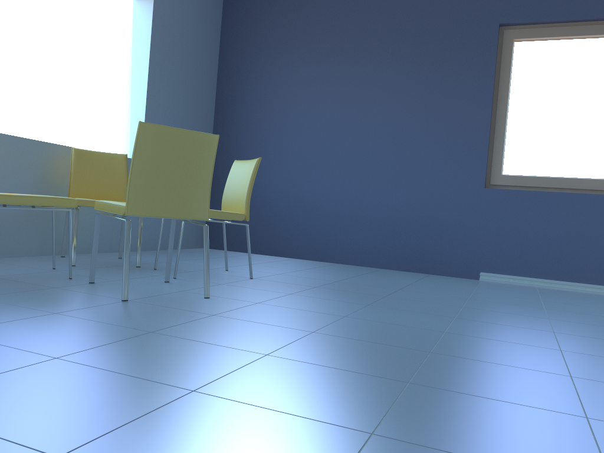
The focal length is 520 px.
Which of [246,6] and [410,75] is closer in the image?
[410,75]

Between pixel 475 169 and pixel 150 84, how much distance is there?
2621 mm

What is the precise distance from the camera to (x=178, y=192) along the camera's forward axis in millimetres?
2159

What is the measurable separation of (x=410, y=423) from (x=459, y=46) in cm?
373

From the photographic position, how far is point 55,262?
3042 mm

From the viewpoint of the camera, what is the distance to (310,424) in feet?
3.21

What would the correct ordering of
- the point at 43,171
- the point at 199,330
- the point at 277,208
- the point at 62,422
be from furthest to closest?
the point at 277,208 → the point at 43,171 → the point at 199,330 → the point at 62,422

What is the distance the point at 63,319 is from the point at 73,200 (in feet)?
3.08

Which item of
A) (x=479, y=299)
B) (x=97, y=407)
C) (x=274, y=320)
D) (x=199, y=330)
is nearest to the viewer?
(x=97, y=407)

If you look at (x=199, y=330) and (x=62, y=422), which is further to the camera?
(x=199, y=330)

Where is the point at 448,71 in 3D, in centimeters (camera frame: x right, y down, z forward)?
(116, -123, 415)

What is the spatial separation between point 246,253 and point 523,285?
2.31 metres

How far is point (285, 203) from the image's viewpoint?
467cm

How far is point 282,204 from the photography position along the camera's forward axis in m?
4.68

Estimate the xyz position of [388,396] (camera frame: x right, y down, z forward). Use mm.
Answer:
(193, 380, 1170)

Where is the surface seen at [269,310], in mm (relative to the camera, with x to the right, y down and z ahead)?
(-128, 335, 2084)

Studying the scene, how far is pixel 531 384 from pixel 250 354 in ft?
2.43

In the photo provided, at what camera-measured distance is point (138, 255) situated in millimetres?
3112

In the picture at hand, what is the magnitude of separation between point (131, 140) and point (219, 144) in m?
1.00

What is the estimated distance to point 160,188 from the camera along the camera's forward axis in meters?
2.11

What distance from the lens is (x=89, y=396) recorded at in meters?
1.03

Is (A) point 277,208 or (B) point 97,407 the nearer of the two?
(B) point 97,407

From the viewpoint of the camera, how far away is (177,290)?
2.39 meters
